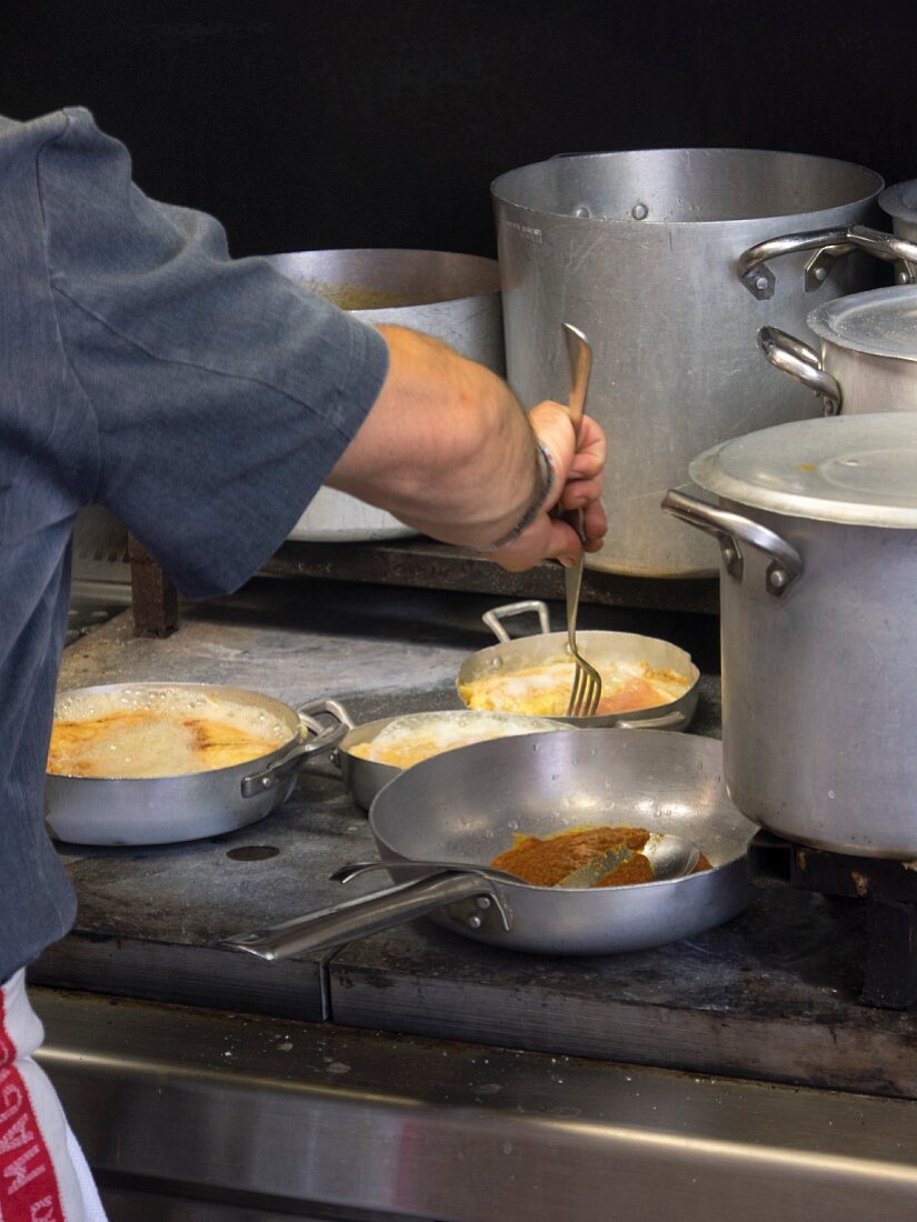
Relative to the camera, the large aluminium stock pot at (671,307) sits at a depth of 1.5 m.
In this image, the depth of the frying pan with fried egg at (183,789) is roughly 1.4 m.
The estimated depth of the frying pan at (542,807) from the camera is 1.4 m.
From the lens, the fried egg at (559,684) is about 1.5 m away.
